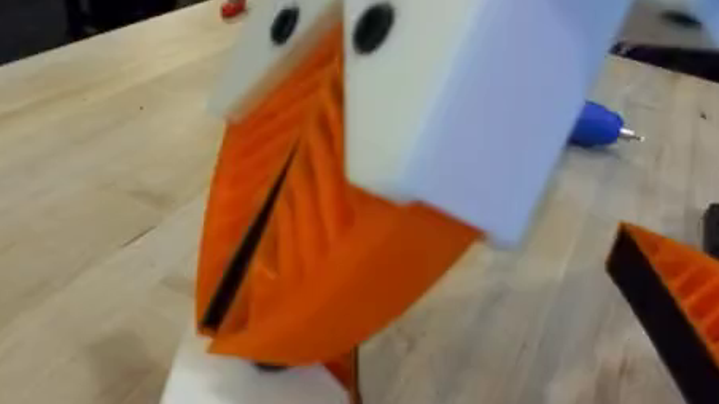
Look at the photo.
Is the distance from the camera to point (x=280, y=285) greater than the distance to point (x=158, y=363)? no
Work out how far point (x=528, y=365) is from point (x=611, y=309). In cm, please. roughly 9.9 cm
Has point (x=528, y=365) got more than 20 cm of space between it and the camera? yes
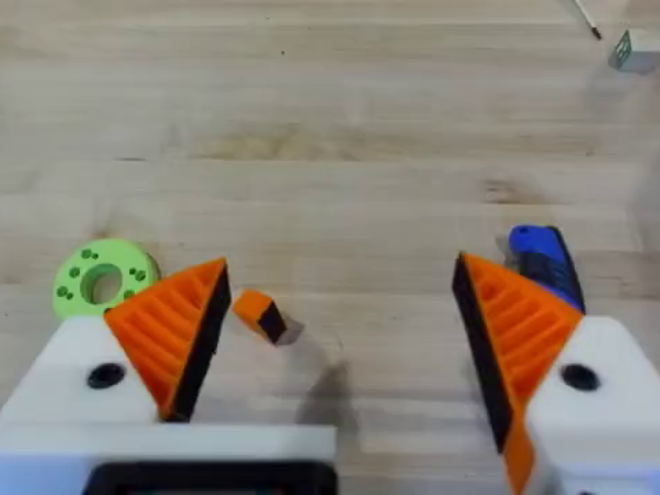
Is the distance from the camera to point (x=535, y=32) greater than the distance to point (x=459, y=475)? yes
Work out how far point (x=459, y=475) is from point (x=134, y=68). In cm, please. roughly 52.3 cm
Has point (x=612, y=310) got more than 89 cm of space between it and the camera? no
